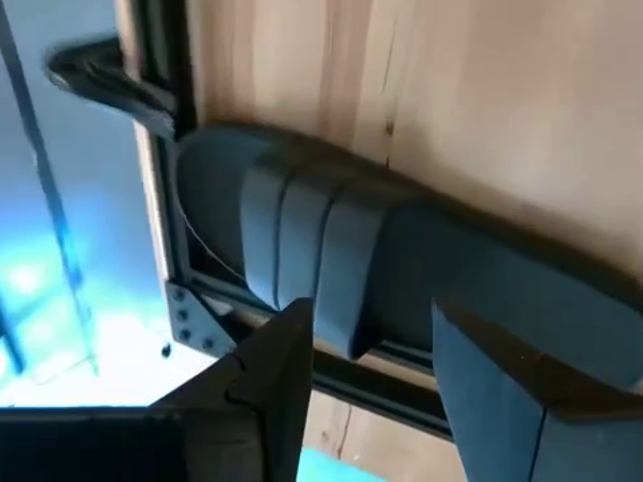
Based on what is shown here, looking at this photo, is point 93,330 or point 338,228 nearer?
point 338,228

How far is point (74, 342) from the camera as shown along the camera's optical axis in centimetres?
224.2

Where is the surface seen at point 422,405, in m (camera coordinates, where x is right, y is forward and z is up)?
(0.063, 0.267, -0.103)

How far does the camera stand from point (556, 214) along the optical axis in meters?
0.186

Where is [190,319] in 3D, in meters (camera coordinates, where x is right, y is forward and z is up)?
(-0.091, 0.307, -0.055)

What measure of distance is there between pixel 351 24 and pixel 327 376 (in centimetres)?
20.6

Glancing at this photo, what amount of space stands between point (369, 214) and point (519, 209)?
2.76 inches

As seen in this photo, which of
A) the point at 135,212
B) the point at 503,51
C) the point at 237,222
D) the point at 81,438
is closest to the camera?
the point at 81,438

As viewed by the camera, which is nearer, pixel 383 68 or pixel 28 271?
pixel 383 68

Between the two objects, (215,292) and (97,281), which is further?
(97,281)

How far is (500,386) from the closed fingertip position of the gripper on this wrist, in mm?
42

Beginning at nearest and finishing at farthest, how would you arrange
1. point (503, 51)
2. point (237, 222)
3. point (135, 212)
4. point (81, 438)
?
point (81, 438) → point (503, 51) → point (237, 222) → point (135, 212)

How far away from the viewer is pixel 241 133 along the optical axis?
8.50 inches

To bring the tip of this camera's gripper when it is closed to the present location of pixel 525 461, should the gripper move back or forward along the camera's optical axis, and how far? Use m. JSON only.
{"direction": "back", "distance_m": 0.046}

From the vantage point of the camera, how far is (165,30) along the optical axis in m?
0.209

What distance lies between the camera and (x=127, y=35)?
22.1cm

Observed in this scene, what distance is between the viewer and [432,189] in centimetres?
20.4

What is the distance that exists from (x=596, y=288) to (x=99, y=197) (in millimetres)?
1708

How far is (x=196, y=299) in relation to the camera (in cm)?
29.4

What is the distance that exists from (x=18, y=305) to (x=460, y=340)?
2729 millimetres

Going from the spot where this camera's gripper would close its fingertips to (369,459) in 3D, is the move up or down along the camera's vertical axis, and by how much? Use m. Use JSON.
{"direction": "down", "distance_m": 0.140}

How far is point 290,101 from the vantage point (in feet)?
0.698

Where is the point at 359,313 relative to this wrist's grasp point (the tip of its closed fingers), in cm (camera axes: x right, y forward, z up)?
(0.4, 9.7, -1.5)

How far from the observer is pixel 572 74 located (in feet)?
0.524

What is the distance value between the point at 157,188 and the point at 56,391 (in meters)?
2.938

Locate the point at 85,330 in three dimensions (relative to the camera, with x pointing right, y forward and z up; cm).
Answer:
(-114.1, 213.0, -43.1)

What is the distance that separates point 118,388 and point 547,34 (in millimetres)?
2610
